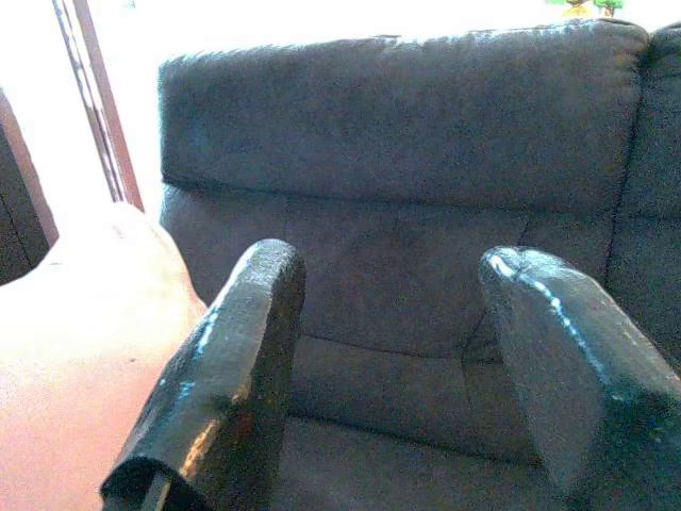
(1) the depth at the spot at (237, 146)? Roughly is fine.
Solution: Depth: 57 cm.
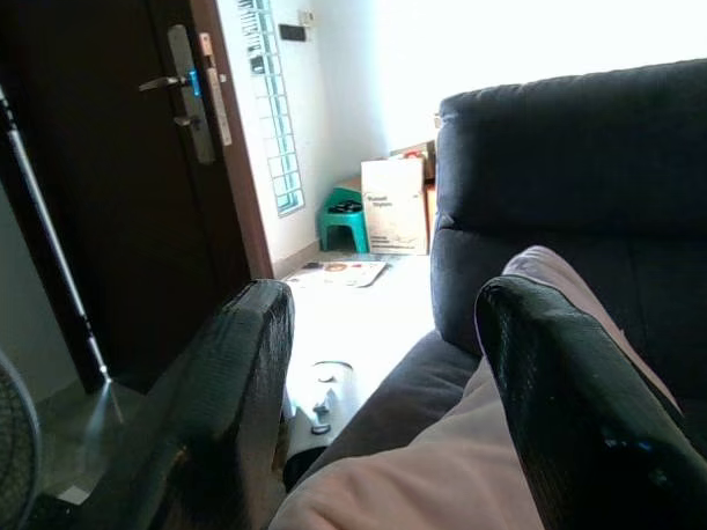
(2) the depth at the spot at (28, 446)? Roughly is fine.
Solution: Depth: 40 cm.
